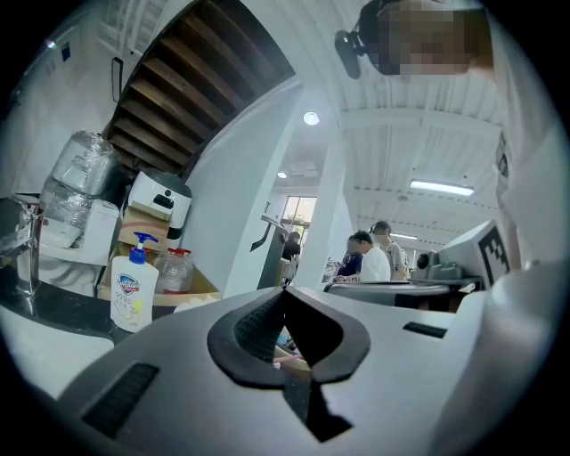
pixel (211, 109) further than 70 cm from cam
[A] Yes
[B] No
A
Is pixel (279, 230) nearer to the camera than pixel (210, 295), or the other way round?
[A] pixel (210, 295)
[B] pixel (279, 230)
A
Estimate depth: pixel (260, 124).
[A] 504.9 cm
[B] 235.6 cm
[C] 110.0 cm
C
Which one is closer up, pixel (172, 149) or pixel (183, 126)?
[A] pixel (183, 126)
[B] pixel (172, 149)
A
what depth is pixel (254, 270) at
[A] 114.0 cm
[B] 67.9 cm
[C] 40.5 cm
A
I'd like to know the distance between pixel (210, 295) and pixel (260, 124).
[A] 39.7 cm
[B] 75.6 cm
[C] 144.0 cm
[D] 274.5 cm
C
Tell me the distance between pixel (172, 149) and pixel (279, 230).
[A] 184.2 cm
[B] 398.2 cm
A
